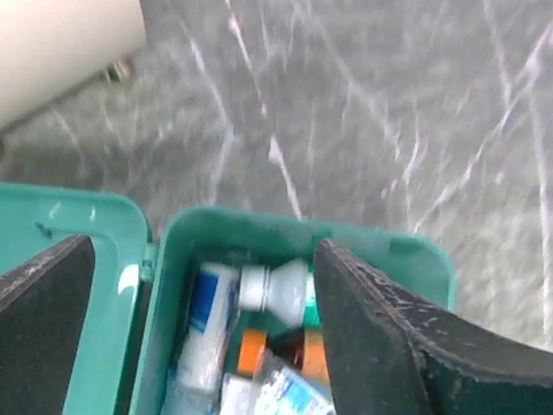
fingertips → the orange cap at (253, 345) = 22 centimeters.
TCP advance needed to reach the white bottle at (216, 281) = 10 centimeters.
